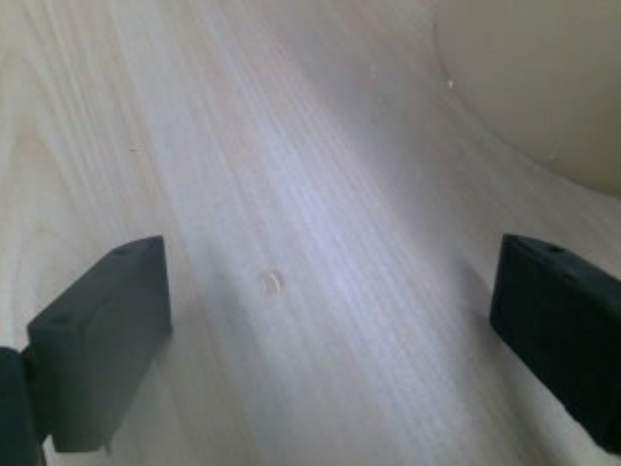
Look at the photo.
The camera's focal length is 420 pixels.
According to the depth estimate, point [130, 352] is 72 mm from the camera.
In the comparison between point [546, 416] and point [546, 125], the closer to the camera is point [546, 416].
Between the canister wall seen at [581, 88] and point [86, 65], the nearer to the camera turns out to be the canister wall seen at [581, 88].
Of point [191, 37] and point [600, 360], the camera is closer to point [600, 360].
